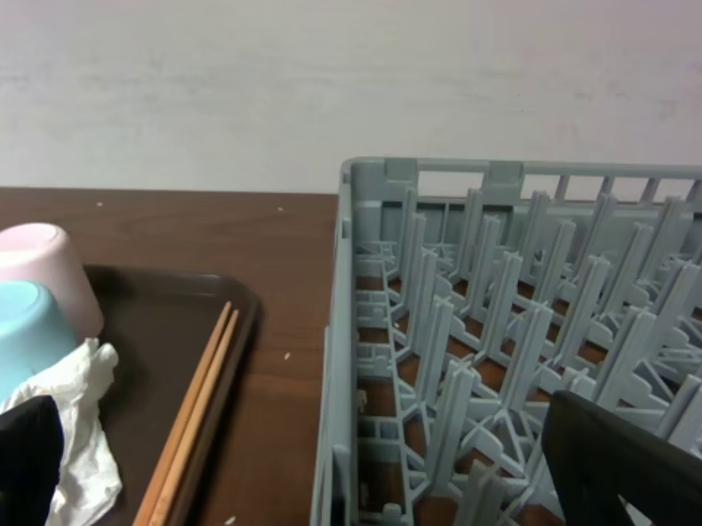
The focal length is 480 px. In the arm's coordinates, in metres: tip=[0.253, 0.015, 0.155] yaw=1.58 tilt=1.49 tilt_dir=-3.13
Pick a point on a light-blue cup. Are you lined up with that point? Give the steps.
Light-blue cup: at (9, 336)
Going straight down, the gripper lands: below the image
Error right in the image ≈ -0.155 m
Error up in the image ≈ 0.126 m
Image right, in the arm's axes = (cos(yaw), sin(yaw)) = (cos(1.58), sin(1.58)) = (-0.009, 1.000)
Image up, in the arm's axes = (-sin(yaw), cos(yaw)) = (-1.000, -0.009)
Move = error right * image right + error up * image up = -0.155 * (-0.009, 1.000) + 0.126 * (-1.000, -0.009) = (-0.125, -0.156) m
New position = tip + move = (0.253, 0.015) + (-0.125, -0.156) = (0.128, -0.141) m
Length of the move = sqrt((-0.125)^2 + (-0.156)^2) = 0.200 m
Lined up (within 0.02 m)? 0.200 >= 0.02, so no
